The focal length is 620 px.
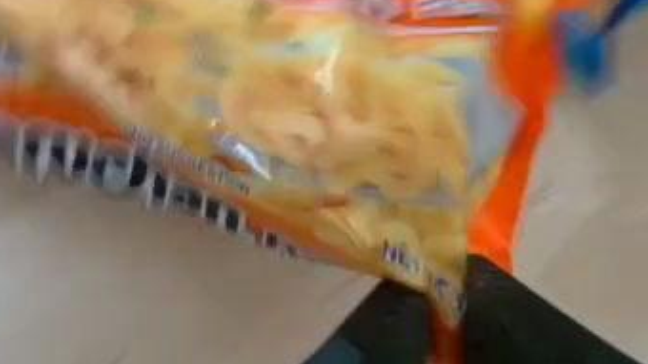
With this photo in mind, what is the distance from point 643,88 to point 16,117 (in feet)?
0.656

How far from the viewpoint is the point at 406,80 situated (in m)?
0.104

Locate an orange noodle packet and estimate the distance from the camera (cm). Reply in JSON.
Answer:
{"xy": [223, 69], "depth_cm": 10.3}

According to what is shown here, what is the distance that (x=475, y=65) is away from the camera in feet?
0.369

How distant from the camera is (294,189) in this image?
0.324ft

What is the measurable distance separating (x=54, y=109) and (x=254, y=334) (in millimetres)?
75

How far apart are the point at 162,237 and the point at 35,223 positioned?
0.028 meters

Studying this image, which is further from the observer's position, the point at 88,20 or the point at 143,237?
the point at 143,237

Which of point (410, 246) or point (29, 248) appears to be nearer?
point (410, 246)

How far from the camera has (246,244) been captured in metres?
0.162

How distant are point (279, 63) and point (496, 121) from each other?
4.2cm

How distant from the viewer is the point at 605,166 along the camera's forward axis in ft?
0.654

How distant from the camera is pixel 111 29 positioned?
0.106 metres

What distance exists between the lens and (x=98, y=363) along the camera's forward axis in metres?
0.143

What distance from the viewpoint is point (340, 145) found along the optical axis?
100 mm

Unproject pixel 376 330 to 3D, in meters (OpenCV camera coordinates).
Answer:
(0.006, 0.018, 0.075)

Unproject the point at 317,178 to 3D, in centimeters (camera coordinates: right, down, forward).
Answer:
(-0.1, -0.1, 9.9)

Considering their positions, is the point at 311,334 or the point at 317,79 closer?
the point at 317,79
